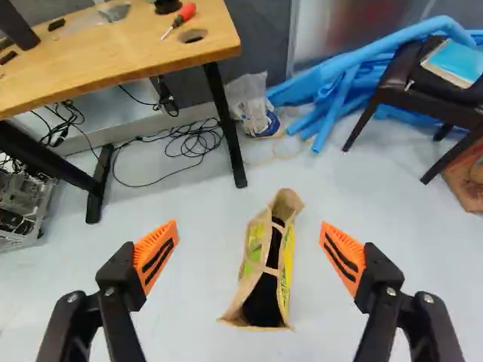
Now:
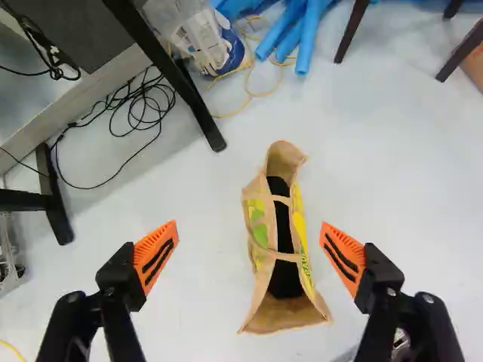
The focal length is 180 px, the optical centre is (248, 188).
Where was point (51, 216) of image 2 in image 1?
[90, 199]
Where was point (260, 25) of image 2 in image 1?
[294, 114]
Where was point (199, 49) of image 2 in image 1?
[249, 118]
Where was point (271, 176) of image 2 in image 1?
[274, 215]
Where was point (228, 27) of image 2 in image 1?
[272, 110]
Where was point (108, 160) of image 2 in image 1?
[154, 170]
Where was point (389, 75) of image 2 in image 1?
[382, 169]
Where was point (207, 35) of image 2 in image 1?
[257, 111]
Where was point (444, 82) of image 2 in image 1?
[426, 185]
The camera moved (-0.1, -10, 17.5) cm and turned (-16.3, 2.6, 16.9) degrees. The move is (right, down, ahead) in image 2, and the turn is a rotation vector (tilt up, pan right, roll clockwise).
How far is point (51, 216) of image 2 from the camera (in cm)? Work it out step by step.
Match in image 1: (90, 199)
Lens distortion: too large to triangulate
Depth ≈ 85.5 cm
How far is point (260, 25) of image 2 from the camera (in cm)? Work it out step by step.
Match in image 1: (294, 114)
Lens distortion: small
Corrected for the turn = (294, 114) rotated by (16.3, -2.6, -16.9) degrees = (257, 34)
Parallax in y = 34 - 25 = 9 px, too small to triangulate
Depth ≈ 88.1 cm
